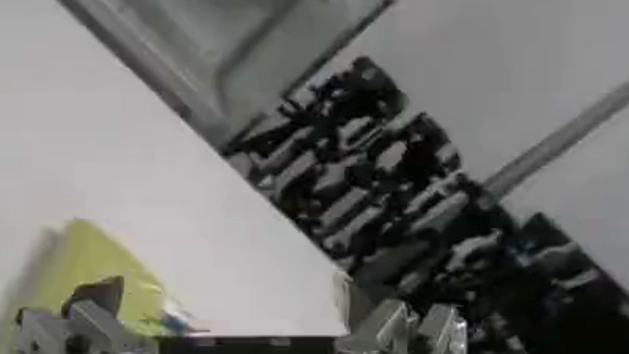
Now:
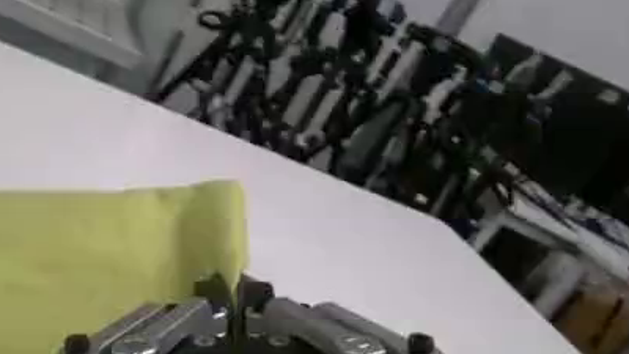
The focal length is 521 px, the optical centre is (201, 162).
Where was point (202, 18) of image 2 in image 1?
[283, 104]
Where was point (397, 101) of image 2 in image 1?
[427, 239]
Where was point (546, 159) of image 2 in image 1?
[551, 346]
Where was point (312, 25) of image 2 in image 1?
[374, 145]
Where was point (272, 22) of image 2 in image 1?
[341, 130]
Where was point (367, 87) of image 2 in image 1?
[403, 216]
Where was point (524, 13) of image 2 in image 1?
[570, 201]
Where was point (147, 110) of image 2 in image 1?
[228, 172]
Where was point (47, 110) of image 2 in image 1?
[162, 146]
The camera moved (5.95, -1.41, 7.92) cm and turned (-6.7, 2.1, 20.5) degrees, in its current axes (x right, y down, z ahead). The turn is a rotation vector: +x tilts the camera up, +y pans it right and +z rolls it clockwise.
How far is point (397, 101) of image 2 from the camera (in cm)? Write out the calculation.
In image 1: (427, 239)
Lens distortion: small
Corrected for the turn = (427, 239) rotated by (6.7, -2.1, -20.5) degrees = (406, 99)
Shift in x = 406 - 397 = 9 px, too small to triangulate
Estimated depth ~ 144.2 cm
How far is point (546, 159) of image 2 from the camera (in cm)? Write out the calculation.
In image 1: (551, 346)
Lens distortion: small
Corrected for the turn = (551, 346) rotated by (6.7, -2.1, -20.5) degrees = (547, 154)
Shift in y = 154 - 159 = -5 px, too small to triangulate
Estimated depth ~ 164.7 cm
